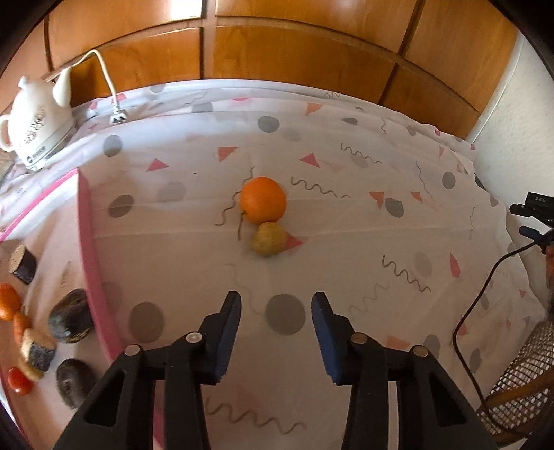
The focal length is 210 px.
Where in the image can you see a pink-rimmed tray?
[90, 262]

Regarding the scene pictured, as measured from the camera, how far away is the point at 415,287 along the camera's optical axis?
17.9 cm

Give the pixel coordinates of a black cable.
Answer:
[480, 294]

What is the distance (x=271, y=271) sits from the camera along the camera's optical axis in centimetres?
16.7

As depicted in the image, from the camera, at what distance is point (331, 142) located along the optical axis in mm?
281

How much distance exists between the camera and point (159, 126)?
22.4cm

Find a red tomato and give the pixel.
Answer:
(19, 380)

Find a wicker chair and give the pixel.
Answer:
(519, 387)

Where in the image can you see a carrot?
(21, 326)

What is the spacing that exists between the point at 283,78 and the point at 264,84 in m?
0.047

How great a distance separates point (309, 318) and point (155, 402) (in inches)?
5.13

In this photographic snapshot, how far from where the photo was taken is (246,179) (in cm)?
21.7

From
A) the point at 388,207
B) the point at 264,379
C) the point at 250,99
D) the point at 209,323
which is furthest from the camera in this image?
the point at 250,99

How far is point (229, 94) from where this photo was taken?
0.294 metres

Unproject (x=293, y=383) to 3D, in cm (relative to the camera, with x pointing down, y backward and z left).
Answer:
(9.8, -12.3, -1.2)

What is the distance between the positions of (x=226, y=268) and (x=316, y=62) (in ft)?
1.350

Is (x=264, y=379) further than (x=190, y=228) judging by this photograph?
No

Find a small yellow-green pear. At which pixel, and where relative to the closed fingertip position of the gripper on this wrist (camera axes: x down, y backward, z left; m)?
[267, 239], offset (-0.036, -0.029, 0.006)

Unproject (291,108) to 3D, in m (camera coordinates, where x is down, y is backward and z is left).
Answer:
(-0.198, -0.272, -0.024)

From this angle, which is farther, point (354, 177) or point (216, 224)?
point (354, 177)

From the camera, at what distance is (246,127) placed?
0.859 ft

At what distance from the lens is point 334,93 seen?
1.149 feet

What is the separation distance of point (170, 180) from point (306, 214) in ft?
0.483
